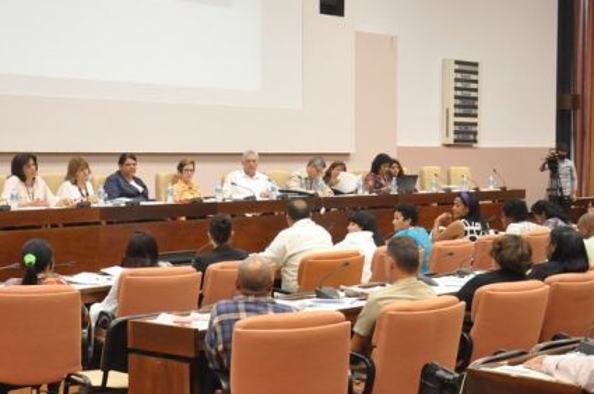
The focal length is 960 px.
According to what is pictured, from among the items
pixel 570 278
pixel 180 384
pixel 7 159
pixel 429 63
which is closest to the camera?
pixel 180 384

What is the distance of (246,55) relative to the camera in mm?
11037

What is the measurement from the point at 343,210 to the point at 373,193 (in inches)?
45.4

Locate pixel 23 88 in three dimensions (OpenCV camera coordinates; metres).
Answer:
(-2.60, -1.03, 9.08)

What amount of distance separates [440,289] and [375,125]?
827cm

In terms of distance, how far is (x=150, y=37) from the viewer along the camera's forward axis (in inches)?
396

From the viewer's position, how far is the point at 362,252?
635 cm

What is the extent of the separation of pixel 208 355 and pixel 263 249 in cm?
490

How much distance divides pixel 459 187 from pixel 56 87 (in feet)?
16.4

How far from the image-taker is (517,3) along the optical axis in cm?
1556

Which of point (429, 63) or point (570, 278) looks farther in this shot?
point (429, 63)

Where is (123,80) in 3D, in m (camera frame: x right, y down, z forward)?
(-1.79, -1.21, 9.89)

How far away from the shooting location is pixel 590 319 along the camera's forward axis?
488cm

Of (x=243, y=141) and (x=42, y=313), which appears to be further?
(x=243, y=141)

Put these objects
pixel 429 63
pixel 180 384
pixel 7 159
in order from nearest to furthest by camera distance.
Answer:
pixel 180 384 → pixel 7 159 → pixel 429 63

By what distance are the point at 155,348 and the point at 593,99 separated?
44.6 ft

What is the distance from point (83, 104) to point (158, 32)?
120 cm

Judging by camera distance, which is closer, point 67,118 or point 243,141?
point 67,118

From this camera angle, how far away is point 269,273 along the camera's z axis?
373cm

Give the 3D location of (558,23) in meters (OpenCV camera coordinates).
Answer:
(4.47, -2.97, 16.35)

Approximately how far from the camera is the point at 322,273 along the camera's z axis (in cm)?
560

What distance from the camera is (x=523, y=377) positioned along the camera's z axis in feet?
9.28

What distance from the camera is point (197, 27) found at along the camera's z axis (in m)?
10.5
